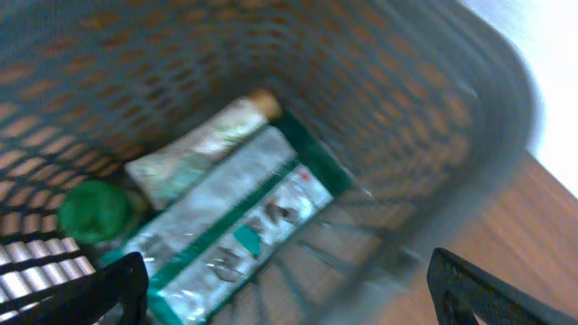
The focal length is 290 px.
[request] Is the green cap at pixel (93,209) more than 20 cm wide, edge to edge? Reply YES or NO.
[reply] NO
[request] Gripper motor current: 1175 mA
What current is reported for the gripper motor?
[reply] The reported gripper motor current is 1175 mA.
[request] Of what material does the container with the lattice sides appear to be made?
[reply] The container appears to be made of plastic.
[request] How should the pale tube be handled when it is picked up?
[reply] Grip gently, without squeezing it
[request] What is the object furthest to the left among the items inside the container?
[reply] A rounded green object, possibly a cap
